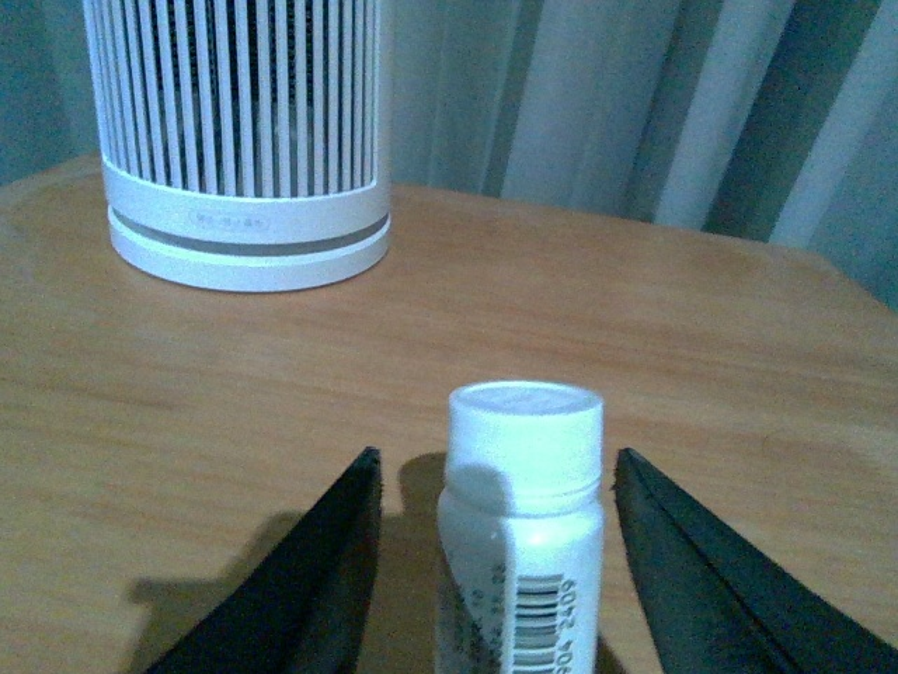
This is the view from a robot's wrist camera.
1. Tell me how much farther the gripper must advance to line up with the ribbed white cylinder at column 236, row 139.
13.7 cm.
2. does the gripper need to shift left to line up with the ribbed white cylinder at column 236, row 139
Yes.
